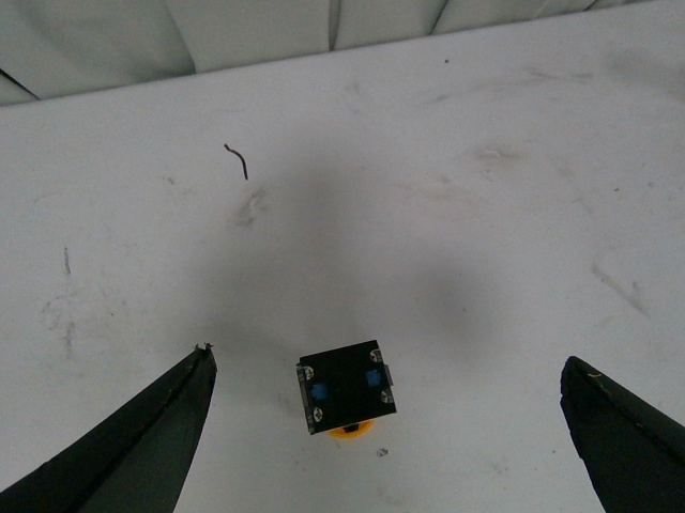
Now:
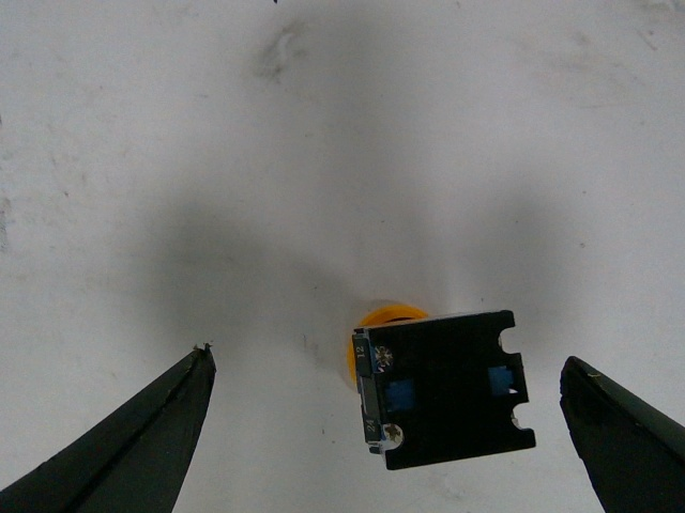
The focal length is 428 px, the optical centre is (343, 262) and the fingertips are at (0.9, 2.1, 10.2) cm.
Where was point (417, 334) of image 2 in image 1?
[325, 357]
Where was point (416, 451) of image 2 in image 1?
[329, 422]
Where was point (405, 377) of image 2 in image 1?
[320, 381]
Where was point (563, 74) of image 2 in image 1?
[435, 202]
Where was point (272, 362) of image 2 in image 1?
[257, 415]
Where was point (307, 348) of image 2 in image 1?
[281, 403]
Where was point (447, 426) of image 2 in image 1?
[346, 406]
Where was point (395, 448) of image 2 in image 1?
[319, 421]
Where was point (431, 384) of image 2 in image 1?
[335, 383]
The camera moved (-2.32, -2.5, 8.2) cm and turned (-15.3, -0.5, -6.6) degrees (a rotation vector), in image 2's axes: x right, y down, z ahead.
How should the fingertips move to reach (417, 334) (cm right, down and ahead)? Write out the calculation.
In image 1: (325, 357)
Lens distortion: small
With the camera's turn undone = (325, 357) rotated by (15.3, 0.5, 6.6) degrees = (325, 239)
Parallax in y = 239 - 334 = -95 px
Pixels from centre = 239 - 262 = -23 px
Depth = (focal length * move down - pixels from centre * move ahead) / parallax = (428 * (-2.5) - (-23) * 8.2) / (-95) = (-1070 - (-188.6)) / (-95) = -881.4 / (-95) = 9.3 cm
Right of the camera = (x - centre x) * depth / focal length = (417 - 343) * 9.3 / 428 = 1.6 cm
Down from the camera = (y - centre y) * depth / focal length = (334 - 262) * 9.3 / 428 = 1.6 cm
Offset = (right, down, depth) - fingertips = (1.6, 1.6, 9.3) - (0.9, 2.1, 10.2) = (0.7, -0.5, -0.9) cm
Between the fingers? yes
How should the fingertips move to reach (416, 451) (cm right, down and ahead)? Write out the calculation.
In image 1: (329, 422)
Lens distortion: small
With the camera's turn undone = (329, 422) rotated by (15.3, 0.5, 6.6) degrees = (323, 299)
Parallax in y = 299 - 451 = -152 px
Pixels from centre = 299 - 262 = 37 px
Depth = (focal length * move down - pixels from centre * move ahead) / parallax = (428 * (-2.5) - 37 * 8.2) / (-152) = (-1070 - 303.4) / (-152) = -1373.4 / (-152) = 9.0 cm
Right of the camera = (x - centre x) * depth / focal length = (416 - 343) * 9.0 / 428 = 1.5 cm
Down from the camera = (y - centre y) * depth / focal length = (451 - 262) * 9.0 / 428 = 4.0 cm
Offset = (right, down, depth) - fingertips = (1.5, 4.0, 9.0) - (0.9, 2.1, 10.2) = (0.6, 1.9, -1.2) cm
Between the fingers? maybe
